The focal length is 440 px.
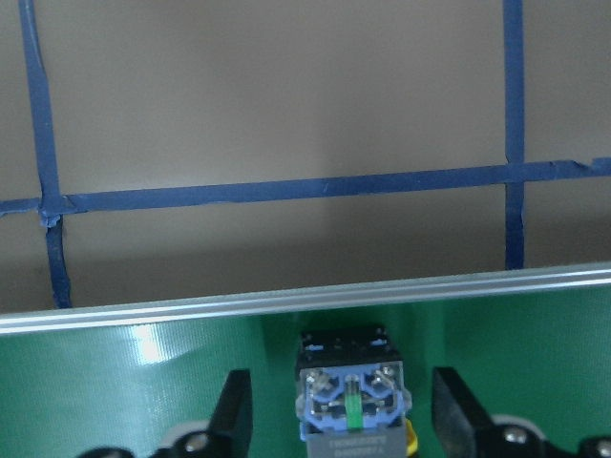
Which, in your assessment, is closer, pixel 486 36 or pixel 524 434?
pixel 524 434

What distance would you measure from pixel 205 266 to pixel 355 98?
11.8cm

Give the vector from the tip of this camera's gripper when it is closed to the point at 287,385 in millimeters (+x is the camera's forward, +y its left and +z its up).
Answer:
(14, 19, -4)

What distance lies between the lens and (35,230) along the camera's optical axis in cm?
23.4

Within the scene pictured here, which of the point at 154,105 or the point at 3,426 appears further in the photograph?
the point at 154,105

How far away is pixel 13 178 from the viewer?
23.1cm

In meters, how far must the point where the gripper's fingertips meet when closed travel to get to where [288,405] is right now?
0.03

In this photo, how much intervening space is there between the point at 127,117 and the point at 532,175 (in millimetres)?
213

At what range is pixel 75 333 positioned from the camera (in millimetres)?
171

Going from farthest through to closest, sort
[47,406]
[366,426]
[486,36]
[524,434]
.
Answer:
[486,36]
[47,406]
[366,426]
[524,434]

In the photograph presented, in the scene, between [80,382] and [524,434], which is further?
[80,382]

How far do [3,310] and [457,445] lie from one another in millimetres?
237

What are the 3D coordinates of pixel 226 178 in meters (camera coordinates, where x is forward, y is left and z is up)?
(0.233, 0.042, 0.026)

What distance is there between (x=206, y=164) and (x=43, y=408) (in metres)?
0.13

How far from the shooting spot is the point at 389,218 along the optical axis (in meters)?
0.24

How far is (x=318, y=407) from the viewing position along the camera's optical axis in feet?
0.51

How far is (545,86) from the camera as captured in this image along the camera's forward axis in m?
0.23

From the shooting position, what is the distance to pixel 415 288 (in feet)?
0.57

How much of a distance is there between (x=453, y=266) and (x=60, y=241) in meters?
0.21

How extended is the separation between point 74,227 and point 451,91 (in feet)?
0.69

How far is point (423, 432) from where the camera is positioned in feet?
0.58

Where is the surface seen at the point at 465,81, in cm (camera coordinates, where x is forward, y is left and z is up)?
(22.8, -8.1, 7.6)

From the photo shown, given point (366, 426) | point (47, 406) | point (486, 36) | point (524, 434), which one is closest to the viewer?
point (524, 434)

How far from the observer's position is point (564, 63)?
22.8cm

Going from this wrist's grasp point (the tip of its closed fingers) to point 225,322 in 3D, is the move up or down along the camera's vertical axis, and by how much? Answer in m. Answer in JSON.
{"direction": "up", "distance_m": 0.022}

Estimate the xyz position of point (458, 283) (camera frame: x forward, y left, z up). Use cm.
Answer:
(17.4, -5.9, -2.1)

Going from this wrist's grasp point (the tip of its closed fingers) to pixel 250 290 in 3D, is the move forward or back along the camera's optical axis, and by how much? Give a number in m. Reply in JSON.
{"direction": "forward", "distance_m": 0.080}
